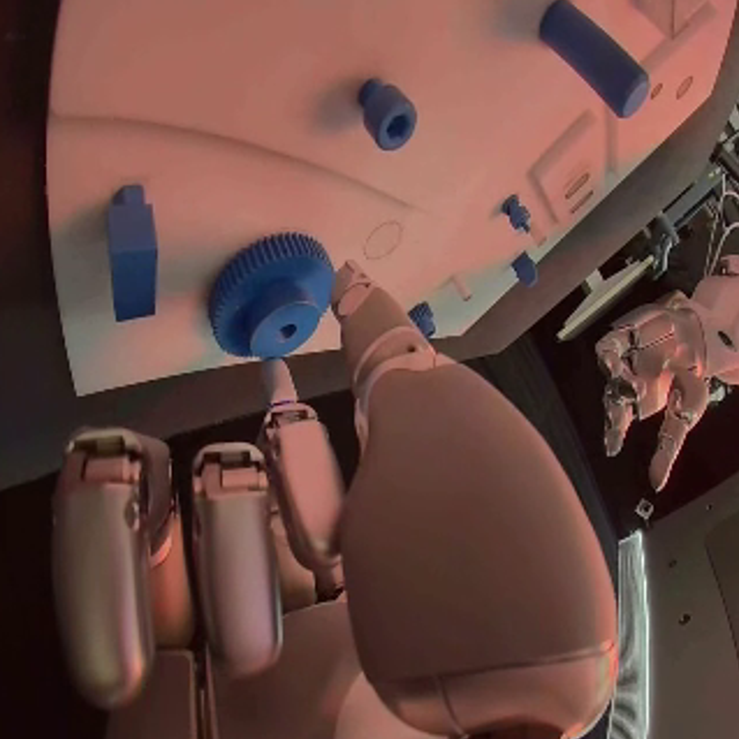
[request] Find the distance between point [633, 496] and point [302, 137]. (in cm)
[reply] 313.2 cm
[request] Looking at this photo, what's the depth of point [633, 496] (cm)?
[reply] 202.6 cm
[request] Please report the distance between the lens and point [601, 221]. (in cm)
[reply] 32.9 cm
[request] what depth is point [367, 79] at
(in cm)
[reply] 8.1 cm
